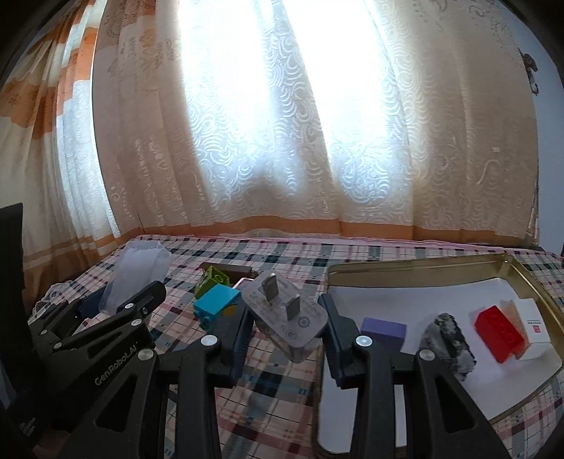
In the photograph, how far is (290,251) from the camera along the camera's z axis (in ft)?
1.281

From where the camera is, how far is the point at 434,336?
0.135 metres

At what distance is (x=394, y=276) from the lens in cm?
23.6

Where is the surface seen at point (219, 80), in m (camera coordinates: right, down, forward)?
(-0.132, -0.331, 0.334)

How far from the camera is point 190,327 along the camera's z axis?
0.787 ft

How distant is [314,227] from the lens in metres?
0.423

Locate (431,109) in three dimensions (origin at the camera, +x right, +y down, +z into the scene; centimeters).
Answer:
(24.3, -22.1, 24.4)

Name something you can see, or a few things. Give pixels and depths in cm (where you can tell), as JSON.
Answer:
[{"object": "gold tin", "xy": [529, 279]}, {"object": "white charger plug", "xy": [286, 314], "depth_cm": 8.7}]

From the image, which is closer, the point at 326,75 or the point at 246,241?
the point at 326,75

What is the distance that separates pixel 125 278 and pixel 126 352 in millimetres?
95

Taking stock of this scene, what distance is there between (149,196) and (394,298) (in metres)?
0.617

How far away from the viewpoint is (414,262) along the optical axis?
8.90 inches

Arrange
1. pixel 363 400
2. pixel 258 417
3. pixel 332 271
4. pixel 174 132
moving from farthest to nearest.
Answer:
pixel 174 132 → pixel 332 271 → pixel 258 417 → pixel 363 400

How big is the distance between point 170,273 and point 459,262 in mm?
468

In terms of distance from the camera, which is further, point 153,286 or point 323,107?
point 323,107

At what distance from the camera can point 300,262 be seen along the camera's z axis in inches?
13.90

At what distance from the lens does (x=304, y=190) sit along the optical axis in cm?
38.5

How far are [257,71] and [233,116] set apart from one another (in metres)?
0.112
